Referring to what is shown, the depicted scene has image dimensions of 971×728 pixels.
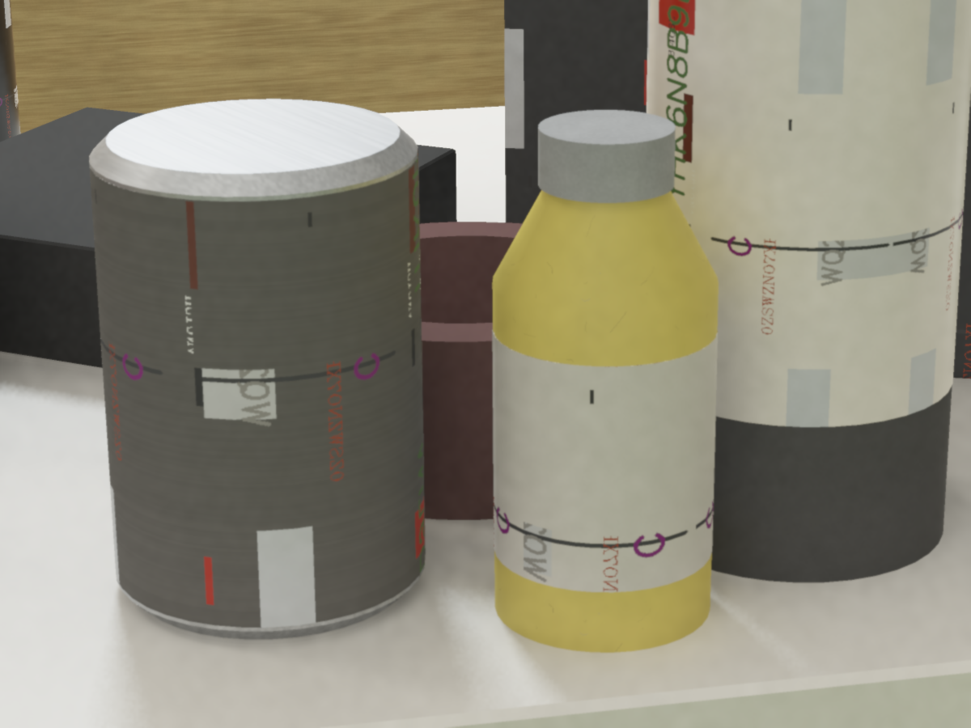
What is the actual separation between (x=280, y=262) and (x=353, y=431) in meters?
0.044

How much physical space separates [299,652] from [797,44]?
17.5 centimetres

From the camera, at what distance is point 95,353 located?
2.396 feet

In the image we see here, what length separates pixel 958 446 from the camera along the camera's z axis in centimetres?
66.8

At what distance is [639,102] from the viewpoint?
0.707 meters

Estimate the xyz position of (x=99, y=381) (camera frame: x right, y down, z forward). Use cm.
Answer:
(-11.3, 0.5, 72.1)

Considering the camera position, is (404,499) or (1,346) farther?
(1,346)

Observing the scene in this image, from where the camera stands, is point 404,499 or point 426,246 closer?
point 404,499

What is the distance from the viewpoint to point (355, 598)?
56.1cm

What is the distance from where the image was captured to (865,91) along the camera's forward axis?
0.547 m

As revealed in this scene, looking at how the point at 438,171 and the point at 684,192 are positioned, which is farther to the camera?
the point at 438,171

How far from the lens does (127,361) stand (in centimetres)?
54.7

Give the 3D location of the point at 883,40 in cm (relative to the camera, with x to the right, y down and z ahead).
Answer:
(8.8, -7.2, 54.4)

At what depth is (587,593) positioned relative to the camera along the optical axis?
54.9 cm

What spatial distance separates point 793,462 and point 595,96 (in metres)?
0.170

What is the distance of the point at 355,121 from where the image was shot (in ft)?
1.851

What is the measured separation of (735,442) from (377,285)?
98 mm
